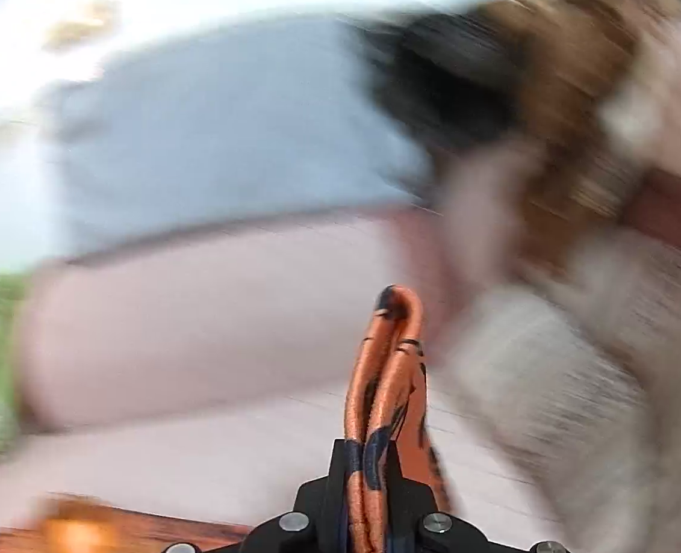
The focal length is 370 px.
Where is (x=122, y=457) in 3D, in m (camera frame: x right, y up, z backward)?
(-0.308, -0.232, -0.406)

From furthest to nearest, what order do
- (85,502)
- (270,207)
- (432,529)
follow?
(270,207) → (85,502) → (432,529)

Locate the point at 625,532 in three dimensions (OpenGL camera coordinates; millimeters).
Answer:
(244, -201, -188)

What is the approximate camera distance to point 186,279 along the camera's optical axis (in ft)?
1.66

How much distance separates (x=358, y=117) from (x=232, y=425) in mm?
507

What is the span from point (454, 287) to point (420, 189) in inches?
7.87

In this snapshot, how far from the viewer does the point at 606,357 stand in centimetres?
33.0

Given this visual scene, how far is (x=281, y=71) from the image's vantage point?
0.54m

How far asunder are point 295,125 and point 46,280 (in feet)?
1.74

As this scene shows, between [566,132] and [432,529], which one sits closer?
[432,529]

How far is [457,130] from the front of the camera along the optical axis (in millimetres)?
575

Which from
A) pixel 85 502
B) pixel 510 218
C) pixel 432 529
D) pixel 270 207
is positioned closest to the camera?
pixel 432 529

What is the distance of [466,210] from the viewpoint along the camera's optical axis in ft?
1.94

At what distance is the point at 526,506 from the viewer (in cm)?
29.0

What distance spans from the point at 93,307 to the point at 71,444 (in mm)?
220

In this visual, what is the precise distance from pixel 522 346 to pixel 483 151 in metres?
0.34

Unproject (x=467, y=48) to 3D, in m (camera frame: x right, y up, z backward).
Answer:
(0.182, 0.361, -0.470)

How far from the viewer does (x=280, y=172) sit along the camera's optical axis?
0.56 meters

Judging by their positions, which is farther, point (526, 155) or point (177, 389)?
point (177, 389)

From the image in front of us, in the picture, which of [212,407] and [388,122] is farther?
[388,122]

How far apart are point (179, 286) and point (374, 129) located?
39.5 centimetres

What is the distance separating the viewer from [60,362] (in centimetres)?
46.2

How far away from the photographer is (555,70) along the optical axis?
0.30m
